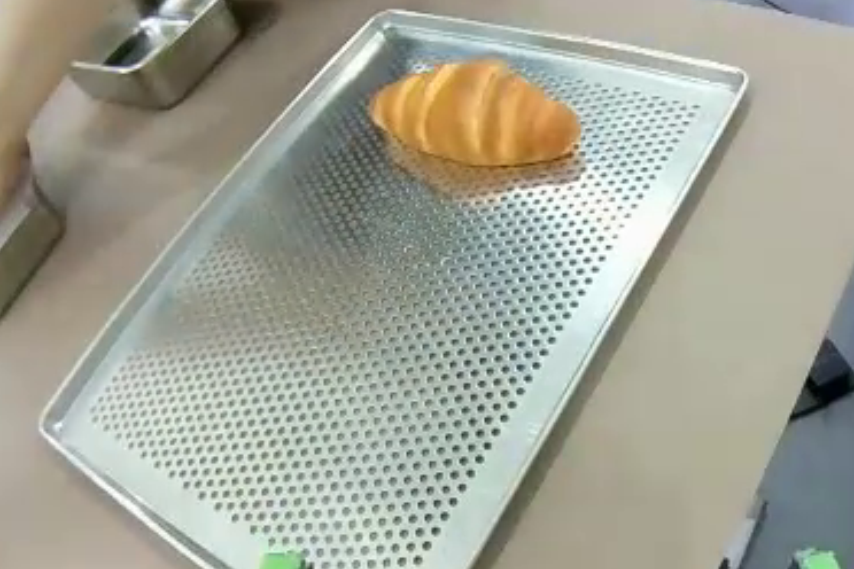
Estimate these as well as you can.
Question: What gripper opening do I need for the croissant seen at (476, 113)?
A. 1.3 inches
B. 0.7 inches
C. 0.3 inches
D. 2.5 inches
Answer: D.

